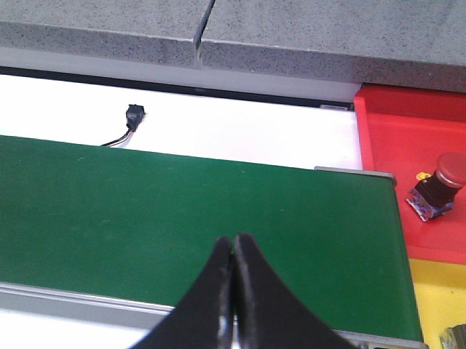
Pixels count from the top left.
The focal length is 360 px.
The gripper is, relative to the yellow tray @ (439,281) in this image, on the left.
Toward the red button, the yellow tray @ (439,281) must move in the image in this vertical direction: up.
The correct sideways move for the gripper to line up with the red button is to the right.
